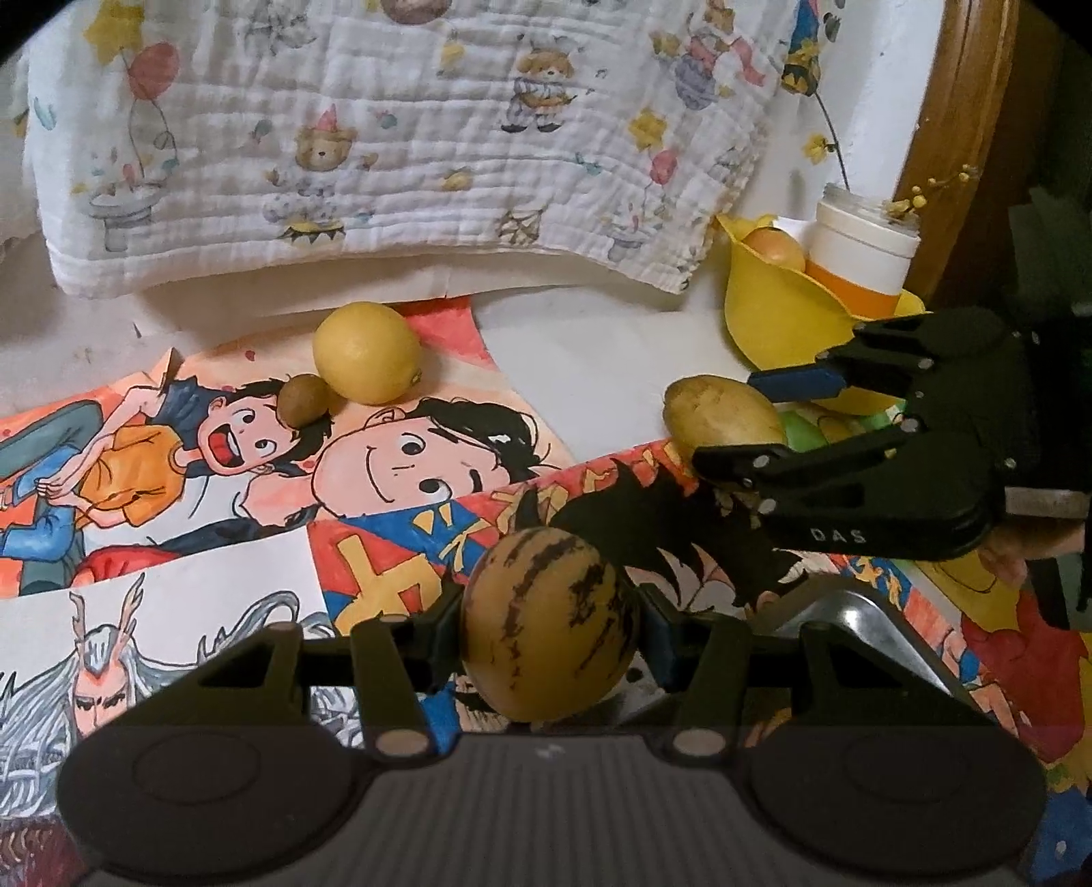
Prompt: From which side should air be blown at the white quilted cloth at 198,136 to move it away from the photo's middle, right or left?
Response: Right

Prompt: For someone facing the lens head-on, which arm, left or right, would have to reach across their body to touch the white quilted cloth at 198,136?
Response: Left

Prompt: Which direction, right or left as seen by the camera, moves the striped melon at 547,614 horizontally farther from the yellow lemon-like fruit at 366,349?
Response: Right

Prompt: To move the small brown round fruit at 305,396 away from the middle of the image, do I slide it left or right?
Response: Left

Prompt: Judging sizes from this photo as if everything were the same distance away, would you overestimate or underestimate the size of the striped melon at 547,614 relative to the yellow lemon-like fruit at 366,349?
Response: Overestimate

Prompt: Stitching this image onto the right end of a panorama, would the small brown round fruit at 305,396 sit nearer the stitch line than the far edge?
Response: Yes

